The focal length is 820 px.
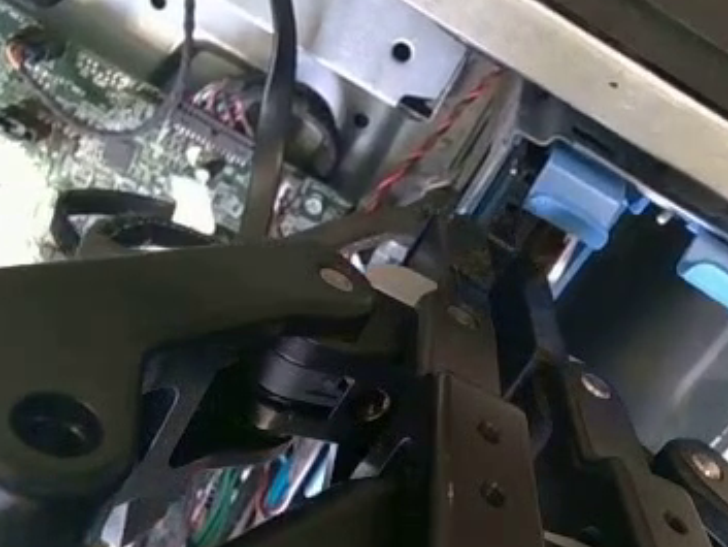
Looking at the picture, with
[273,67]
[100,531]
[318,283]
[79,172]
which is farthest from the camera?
[79,172]

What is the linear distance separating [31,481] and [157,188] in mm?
261

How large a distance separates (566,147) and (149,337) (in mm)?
89

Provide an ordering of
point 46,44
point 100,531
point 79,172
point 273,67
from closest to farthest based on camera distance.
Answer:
point 100,531 < point 273,67 < point 46,44 < point 79,172

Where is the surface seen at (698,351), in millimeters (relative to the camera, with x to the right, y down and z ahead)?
(82, 19, 191)

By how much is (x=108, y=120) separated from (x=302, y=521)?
0.849 feet

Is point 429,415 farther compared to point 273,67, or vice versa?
point 273,67

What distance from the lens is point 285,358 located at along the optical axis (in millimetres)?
104

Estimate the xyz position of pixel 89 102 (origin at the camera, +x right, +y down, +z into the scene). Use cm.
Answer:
(-9.8, -6.1, 30.8)

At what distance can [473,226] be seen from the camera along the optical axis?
0.15m

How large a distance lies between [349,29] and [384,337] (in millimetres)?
110

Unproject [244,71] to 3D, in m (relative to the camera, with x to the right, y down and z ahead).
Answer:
(-0.042, -0.072, 0.301)

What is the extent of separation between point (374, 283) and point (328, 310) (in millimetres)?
16

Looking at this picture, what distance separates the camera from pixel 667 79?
4.86 inches

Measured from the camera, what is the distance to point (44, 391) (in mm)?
73

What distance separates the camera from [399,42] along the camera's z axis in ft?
0.65

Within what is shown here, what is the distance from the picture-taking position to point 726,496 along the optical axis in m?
0.10

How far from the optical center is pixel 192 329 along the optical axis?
9.0cm

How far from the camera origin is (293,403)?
0.11m

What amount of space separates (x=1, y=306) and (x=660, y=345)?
17.2 cm

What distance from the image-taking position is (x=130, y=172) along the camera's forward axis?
0.32 metres

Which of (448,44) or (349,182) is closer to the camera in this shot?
(448,44)

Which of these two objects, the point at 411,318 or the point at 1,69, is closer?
the point at 411,318
